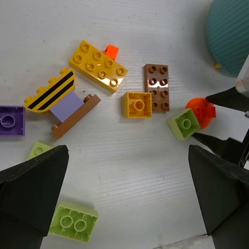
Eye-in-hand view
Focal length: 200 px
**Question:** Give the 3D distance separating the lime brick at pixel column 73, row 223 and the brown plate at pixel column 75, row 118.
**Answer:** 11.8 centimeters

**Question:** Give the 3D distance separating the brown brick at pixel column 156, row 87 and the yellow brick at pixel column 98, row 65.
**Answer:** 8.2 centimeters

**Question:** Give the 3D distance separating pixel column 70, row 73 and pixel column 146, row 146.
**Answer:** 13.1 centimeters

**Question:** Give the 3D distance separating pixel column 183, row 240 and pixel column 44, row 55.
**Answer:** 30.7 centimeters

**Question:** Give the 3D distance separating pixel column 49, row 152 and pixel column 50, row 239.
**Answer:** 16.3 centimeters

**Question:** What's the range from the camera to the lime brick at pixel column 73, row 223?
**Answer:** 22.8 centimeters

